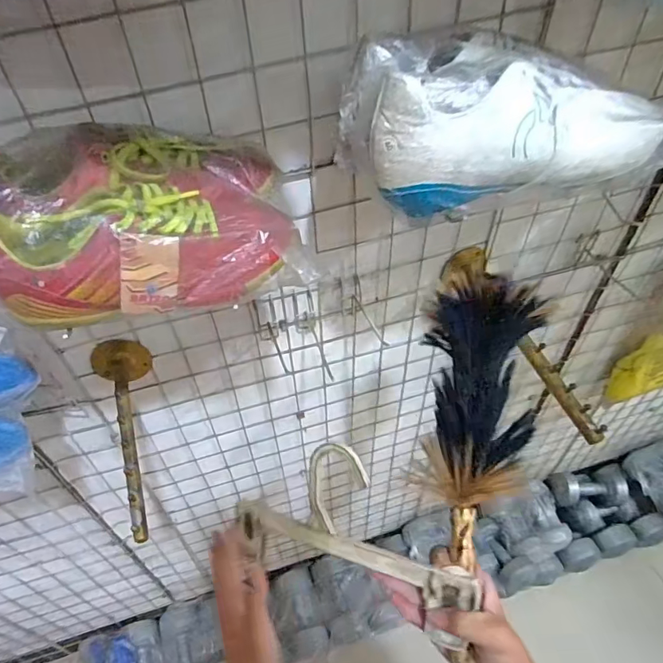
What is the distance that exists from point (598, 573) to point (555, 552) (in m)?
0.41

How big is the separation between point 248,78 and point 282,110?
0.04m

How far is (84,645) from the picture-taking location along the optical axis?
106.0cm

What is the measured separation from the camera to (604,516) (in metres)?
1.29

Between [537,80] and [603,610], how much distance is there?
1756 mm

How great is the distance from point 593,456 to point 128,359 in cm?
136.1

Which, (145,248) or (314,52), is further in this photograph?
(314,52)

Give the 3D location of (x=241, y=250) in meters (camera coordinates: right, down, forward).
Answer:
(-0.068, -0.054, 0.352)

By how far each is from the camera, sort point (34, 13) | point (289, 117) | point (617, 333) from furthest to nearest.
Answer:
point (617, 333), point (289, 117), point (34, 13)

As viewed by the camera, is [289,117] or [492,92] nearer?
[492,92]

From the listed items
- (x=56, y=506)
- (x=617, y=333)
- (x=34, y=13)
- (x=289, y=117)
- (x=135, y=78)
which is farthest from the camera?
(x=617, y=333)

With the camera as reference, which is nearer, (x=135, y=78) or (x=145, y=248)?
(x=145, y=248)

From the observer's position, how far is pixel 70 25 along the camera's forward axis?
0.39 metres

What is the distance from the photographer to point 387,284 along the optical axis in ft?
2.23

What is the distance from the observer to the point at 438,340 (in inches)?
17.30

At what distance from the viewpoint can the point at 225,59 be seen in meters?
0.44

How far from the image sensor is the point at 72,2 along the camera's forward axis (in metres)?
0.38

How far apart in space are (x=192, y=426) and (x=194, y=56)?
19.92 inches

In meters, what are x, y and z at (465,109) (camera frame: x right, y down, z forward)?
(0.095, -0.155, 0.377)

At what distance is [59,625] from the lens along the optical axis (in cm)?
102.9

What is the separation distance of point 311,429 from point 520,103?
0.60 meters

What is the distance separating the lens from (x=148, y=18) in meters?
0.40

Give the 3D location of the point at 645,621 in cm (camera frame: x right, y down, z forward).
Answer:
(97.6, 92.1, 138.4)
